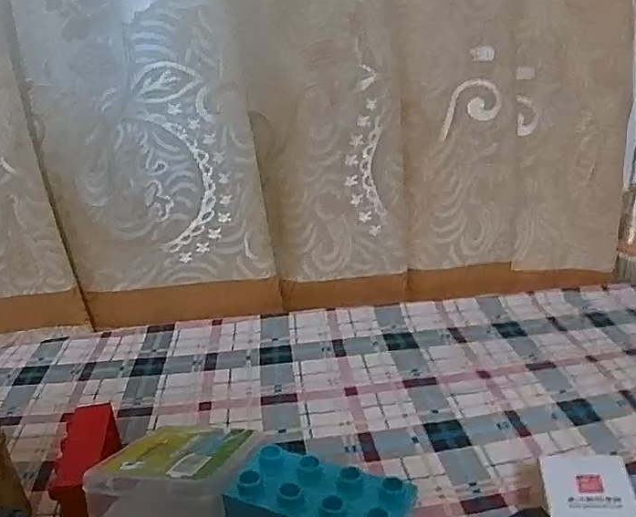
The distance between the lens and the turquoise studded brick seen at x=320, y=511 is 17.1 cm.
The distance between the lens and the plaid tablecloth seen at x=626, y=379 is 31.7 cm.
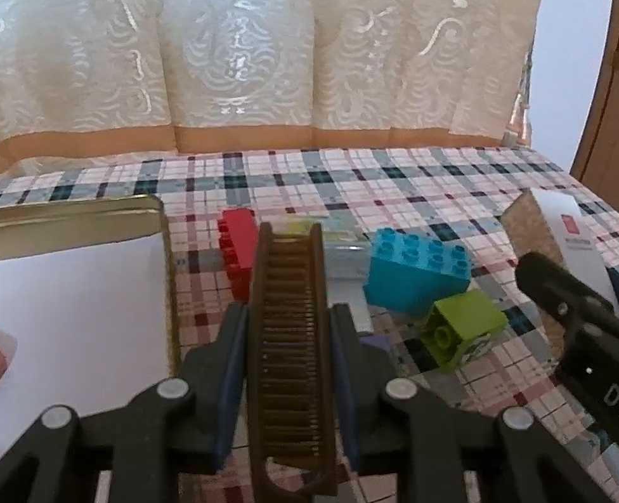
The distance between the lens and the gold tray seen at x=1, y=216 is 20.5 cm.
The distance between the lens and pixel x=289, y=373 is 10.6 cm.
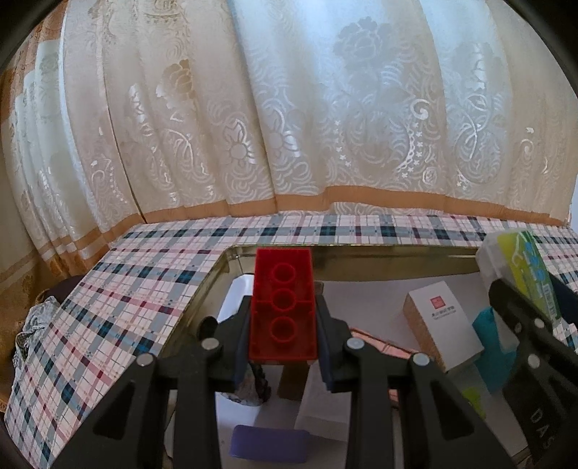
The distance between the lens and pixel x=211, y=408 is 5.0 cm.
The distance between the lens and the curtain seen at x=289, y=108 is 24.6 cm.
